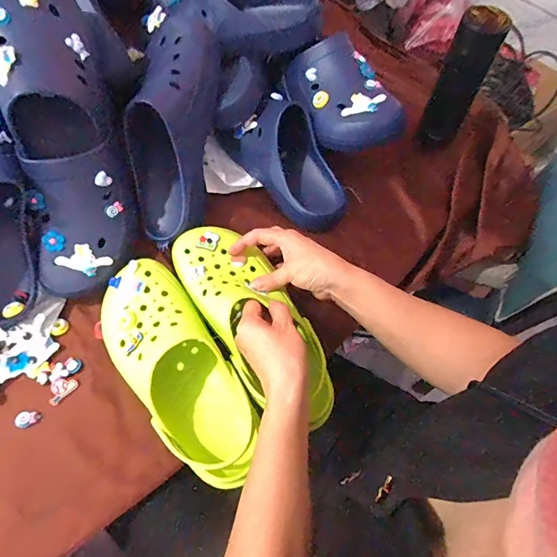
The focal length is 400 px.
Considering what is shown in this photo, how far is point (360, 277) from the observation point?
472mm

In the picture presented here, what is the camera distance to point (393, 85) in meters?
0.897

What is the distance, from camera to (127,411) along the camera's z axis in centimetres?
50.1

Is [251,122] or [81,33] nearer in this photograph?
[81,33]

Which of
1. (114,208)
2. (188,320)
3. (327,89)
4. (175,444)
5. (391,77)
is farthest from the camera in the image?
(391,77)

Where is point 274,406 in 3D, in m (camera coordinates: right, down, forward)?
(-0.004, 0.125, 0.394)

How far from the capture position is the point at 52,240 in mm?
502

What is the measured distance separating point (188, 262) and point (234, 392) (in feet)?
0.565

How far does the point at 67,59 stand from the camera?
18.49 inches

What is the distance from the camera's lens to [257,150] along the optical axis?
0.611m

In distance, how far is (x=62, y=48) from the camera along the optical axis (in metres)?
0.464

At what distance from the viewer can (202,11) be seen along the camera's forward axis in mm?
600

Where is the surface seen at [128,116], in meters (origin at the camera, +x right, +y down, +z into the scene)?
(-0.204, -0.220, 0.549)

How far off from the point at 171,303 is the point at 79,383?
15.5 centimetres

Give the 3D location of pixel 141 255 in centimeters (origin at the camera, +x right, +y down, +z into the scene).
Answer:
(-18.5, -3.1, 54.5)

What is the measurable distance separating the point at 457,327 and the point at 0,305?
54.9 cm

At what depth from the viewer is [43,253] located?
1.654 ft

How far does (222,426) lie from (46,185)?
35.3 centimetres

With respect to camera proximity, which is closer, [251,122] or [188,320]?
[188,320]

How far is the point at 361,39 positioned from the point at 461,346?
705mm

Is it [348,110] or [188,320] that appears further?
[348,110]

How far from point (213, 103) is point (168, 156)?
10.6cm

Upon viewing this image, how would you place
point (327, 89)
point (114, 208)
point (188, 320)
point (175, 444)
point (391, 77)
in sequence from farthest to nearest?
point (391, 77), point (327, 89), point (114, 208), point (188, 320), point (175, 444)
